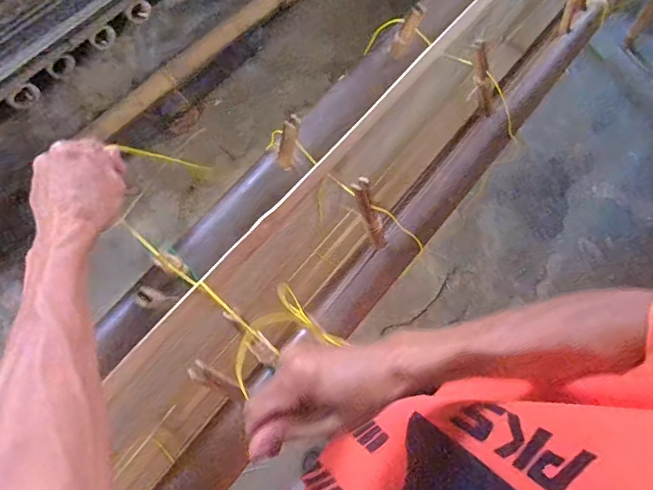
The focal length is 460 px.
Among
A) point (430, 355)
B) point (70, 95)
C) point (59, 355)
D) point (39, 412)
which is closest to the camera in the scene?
point (39, 412)

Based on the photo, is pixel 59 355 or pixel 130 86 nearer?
pixel 59 355

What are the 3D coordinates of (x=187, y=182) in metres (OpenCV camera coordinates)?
(-0.421, -0.191, 1.386)

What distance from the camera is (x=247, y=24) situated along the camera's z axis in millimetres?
1463

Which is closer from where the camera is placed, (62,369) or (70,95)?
(62,369)

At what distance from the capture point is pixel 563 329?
0.327 m

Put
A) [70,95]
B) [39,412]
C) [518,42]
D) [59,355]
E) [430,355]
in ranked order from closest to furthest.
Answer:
[39,412]
[59,355]
[430,355]
[518,42]
[70,95]

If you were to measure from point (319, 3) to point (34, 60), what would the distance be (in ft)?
2.793

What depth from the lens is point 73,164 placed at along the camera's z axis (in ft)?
1.162

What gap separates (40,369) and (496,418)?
28.6 cm

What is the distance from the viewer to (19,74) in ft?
3.760

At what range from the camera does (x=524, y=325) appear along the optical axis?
1.070ft

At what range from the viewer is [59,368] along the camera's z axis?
0.869 feet

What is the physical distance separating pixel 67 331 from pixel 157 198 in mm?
1130

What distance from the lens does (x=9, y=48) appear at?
3.596 feet

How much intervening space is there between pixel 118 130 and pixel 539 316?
4.208ft

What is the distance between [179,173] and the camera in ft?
4.485

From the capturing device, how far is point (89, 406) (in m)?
0.268

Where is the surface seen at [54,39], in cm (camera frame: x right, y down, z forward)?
(-69.6, -52.5, 116.2)

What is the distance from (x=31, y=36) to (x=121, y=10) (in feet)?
0.770

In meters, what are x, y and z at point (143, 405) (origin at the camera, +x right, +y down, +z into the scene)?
(-0.206, 0.182, 0.519)

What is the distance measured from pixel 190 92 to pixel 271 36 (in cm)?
32.1

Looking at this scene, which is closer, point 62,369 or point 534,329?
point 62,369
